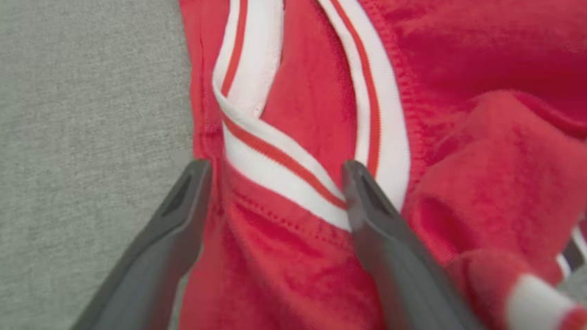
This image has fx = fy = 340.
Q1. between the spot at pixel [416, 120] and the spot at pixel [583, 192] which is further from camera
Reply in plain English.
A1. The spot at pixel [416, 120] is deeper.

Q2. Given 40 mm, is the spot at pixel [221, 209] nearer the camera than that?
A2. no

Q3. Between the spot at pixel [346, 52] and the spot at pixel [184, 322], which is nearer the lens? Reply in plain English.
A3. The spot at pixel [184, 322].

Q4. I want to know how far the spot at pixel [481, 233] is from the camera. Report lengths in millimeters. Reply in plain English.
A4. The spot at pixel [481, 233] sits about 87 mm away.

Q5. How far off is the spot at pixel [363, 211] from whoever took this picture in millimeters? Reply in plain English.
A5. It's roughly 85 mm from the lens.

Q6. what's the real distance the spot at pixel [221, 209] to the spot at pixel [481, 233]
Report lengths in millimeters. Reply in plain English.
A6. It's about 73 mm.

